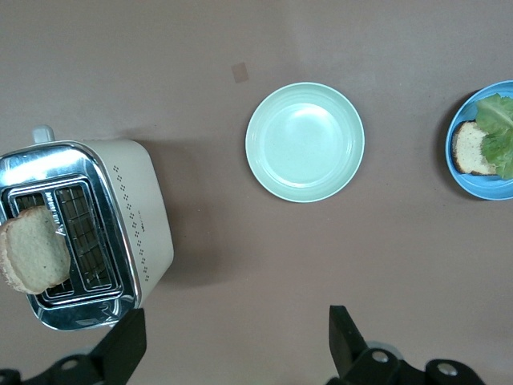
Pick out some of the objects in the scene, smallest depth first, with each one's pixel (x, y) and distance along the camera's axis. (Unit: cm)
- bread slice: [34, 259], 37.5 cm
- silver and white toaster: [105, 197], 38.0 cm
- green lettuce leaf: [494, 115], 49.9 cm
- bread slice: [467, 157], 52.8 cm
- mint green plate: [304, 142], 53.6 cm
- blue bowl: [493, 188], 54.0 cm

